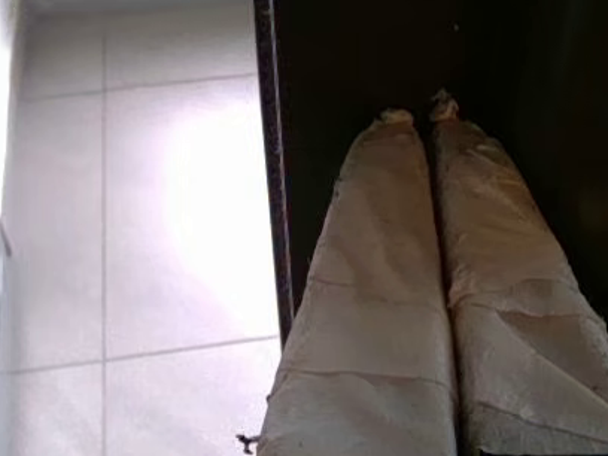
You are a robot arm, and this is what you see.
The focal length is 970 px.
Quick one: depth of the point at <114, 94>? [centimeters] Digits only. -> 192.0
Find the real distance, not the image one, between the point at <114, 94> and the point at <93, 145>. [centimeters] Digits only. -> 13.8
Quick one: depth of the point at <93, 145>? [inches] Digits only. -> 72.3
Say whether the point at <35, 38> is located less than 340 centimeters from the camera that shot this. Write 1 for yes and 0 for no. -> 1
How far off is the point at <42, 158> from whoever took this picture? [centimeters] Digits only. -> 182.4
